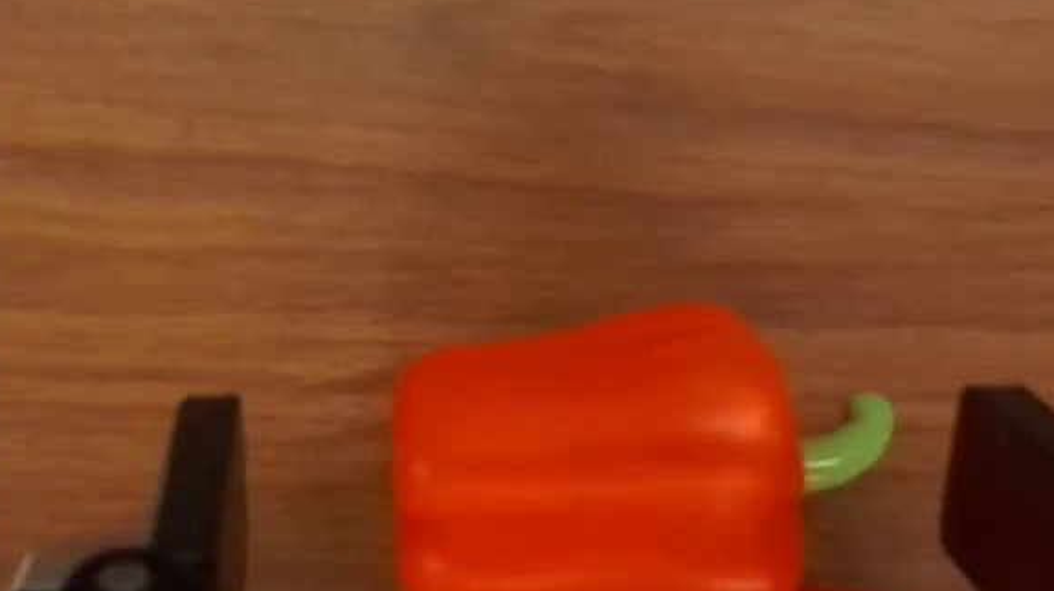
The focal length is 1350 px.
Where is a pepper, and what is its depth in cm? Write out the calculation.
Pixel: (605, 476)
Endpoints: (392, 452), (844, 481)
Size in pixels = √((844 − 392)² + (481 − 452)²) = 453 px
Physical size ≈ 6.6 cm
Depth = focal length × physical size ÷ size in pixels = 1350 × 6.6 ÷ 453 = 19.7 cm
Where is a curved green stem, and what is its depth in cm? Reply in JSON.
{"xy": [841, 452], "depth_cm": 19.5}
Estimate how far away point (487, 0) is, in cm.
21.3
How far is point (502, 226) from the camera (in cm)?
21.7
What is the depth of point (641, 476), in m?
0.18
